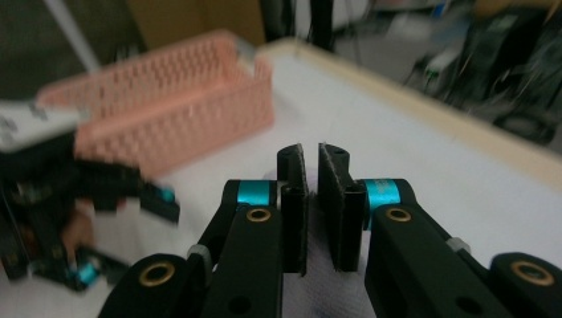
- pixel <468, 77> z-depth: 1.445 m.
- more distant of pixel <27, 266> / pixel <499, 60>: Pixel <499, 60>.
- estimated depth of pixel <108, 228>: 0.323 m.
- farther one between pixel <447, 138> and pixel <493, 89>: Pixel <493, 89>.
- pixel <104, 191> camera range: 0.258 m.
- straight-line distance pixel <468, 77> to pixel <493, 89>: 0.131 m.
